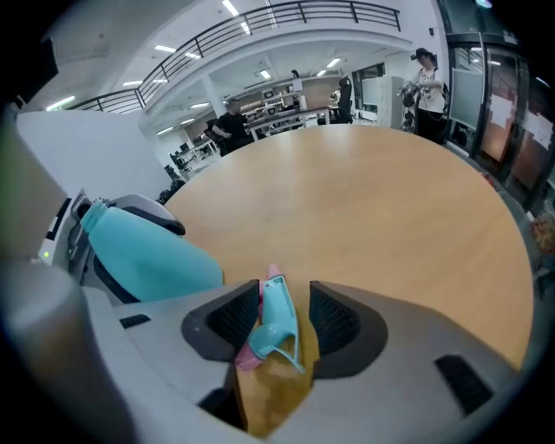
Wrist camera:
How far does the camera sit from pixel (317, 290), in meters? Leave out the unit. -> 0.092
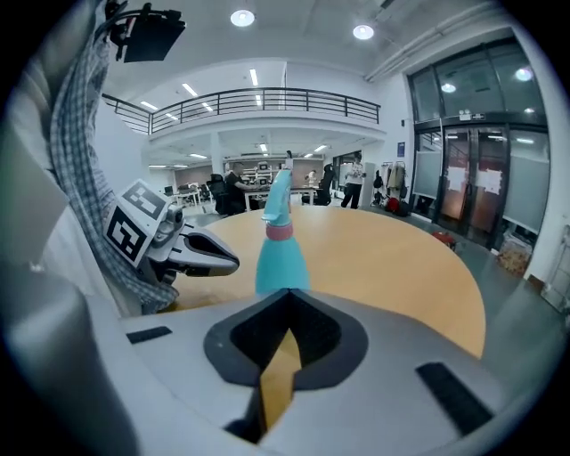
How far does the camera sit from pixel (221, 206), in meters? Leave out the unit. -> 2.281
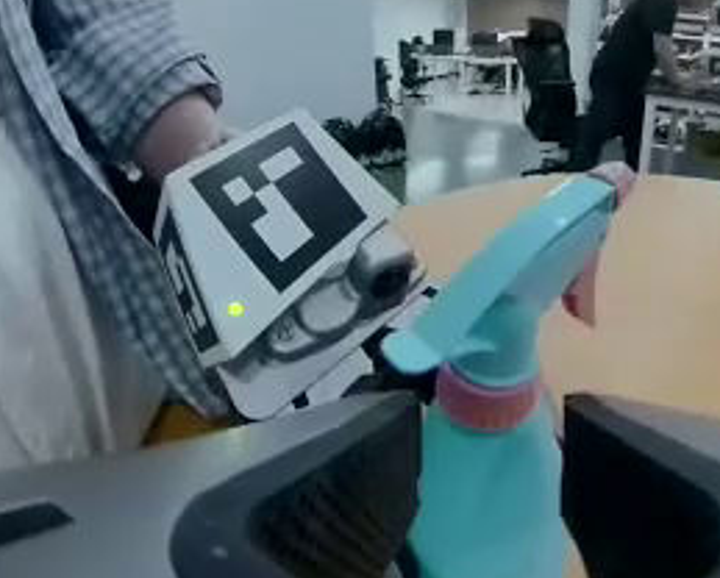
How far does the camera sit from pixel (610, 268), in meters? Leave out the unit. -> 0.395
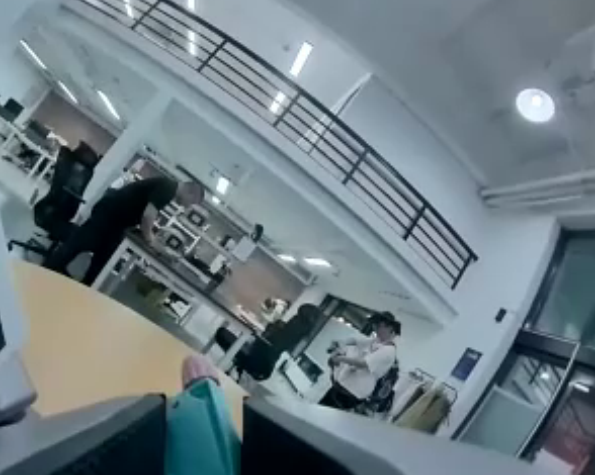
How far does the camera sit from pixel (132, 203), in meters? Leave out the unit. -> 1.866
